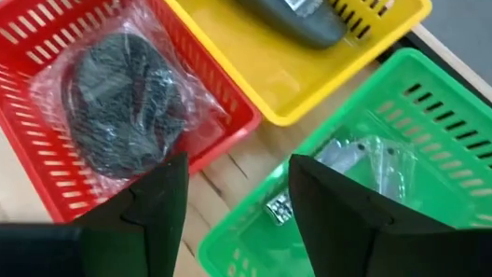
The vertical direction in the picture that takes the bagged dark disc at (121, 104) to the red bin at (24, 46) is up.
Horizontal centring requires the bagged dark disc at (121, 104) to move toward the right.
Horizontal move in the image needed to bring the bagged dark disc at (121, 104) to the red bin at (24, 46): left.
